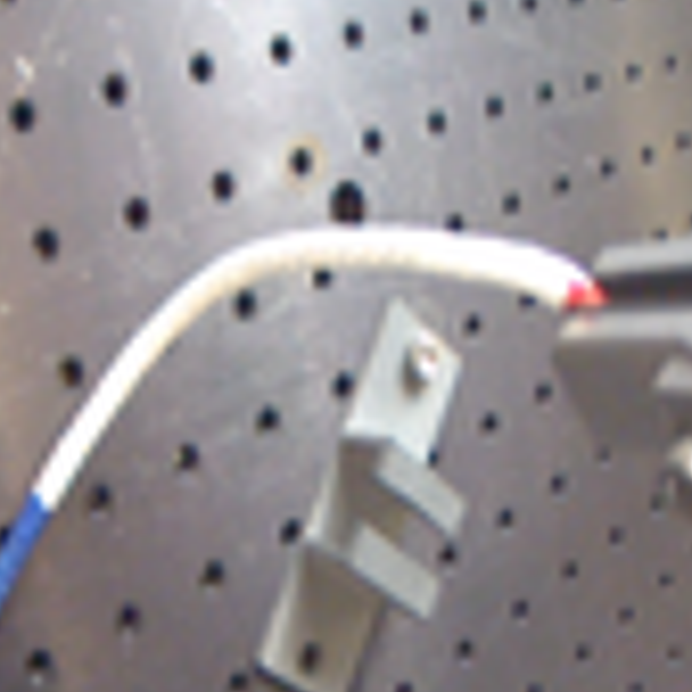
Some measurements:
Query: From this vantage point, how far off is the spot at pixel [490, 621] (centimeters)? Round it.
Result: 28cm.
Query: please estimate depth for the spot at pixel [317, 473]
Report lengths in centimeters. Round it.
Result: Depth: 24cm.
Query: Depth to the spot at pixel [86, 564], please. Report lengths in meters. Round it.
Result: Depth: 0.21m.
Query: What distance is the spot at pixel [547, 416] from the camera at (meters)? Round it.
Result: Estimated at 0.29m.
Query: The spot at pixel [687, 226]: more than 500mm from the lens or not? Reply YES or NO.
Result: NO
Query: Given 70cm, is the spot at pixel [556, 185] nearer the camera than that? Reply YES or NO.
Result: YES
